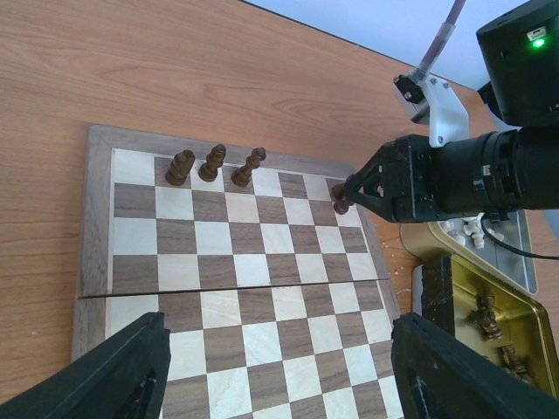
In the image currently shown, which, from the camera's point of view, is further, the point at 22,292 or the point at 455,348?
the point at 22,292

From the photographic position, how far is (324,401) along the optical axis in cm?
26.8

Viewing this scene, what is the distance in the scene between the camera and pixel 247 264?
29.0 centimetres

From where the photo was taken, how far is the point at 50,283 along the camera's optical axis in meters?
0.238

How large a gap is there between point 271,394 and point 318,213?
0.575ft

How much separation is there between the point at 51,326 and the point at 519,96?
322 millimetres

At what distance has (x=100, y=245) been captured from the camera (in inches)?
9.49

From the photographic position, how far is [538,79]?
7.02 inches

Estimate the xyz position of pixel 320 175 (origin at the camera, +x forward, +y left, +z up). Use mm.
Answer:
(383, -49, 39)

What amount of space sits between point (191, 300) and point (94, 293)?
0.066 m

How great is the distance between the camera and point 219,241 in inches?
11.32

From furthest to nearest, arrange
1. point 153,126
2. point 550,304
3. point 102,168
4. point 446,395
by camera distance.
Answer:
point 550,304 > point 153,126 > point 102,168 > point 446,395

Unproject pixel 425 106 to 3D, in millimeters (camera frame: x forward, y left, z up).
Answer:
(277, -122, 84)

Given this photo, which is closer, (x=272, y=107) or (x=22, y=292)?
(x=22, y=292)

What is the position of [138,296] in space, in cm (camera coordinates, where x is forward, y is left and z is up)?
(23.8, 9.7, -6.0)

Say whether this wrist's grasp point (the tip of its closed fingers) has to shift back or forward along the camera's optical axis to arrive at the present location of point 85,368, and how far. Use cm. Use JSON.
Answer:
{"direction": "back", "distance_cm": 3.2}

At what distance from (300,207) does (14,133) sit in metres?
0.253

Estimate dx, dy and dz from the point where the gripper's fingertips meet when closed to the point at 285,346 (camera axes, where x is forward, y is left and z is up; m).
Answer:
(0.178, -0.005, -0.075)

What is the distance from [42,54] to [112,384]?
35.8 centimetres

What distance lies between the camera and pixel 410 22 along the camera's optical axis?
2.066ft

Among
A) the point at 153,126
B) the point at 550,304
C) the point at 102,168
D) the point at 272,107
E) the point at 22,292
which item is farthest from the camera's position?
the point at 550,304

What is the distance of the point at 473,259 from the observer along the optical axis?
0.404 metres

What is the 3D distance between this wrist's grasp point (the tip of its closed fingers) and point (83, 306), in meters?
0.179

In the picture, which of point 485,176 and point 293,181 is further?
point 293,181

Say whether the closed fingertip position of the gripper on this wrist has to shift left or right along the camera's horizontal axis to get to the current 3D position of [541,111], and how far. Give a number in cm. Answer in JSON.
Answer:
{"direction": "right", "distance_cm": 14.3}

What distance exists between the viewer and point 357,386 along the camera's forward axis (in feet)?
0.945

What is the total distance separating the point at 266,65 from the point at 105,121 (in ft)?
0.789
